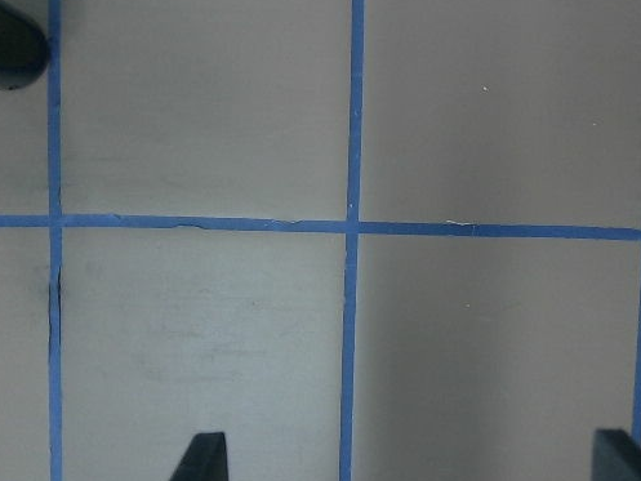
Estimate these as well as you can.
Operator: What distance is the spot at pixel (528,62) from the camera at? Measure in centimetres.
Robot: Close to 46.1 cm.
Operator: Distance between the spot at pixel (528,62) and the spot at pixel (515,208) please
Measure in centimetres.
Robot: 11.6 cm or so.
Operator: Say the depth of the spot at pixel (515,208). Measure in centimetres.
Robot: Somewhere near 47.1 cm.
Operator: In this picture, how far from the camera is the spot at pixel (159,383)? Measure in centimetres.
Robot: 50.4 cm or so.
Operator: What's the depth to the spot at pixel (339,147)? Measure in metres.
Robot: I'd say 0.478 m.
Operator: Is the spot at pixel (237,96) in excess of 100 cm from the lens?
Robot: no
